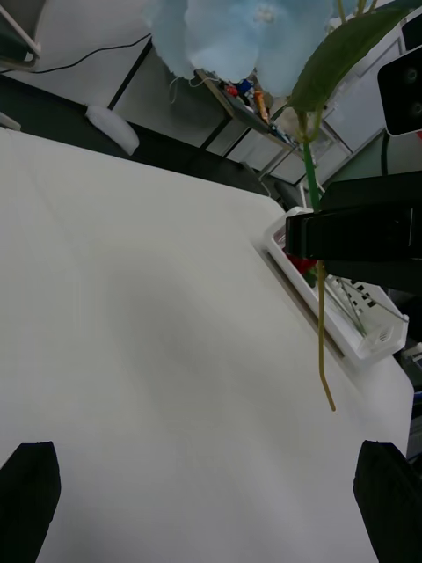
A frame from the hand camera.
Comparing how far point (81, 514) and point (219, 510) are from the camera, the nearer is point (81, 514).
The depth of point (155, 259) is 19 inches.
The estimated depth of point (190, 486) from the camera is 12 inches.
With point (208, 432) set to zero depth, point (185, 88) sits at 86 inches.
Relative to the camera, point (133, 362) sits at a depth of 14 inches.
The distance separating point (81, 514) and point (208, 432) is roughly 6 inches.
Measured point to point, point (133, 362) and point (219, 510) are 6 inches apart.
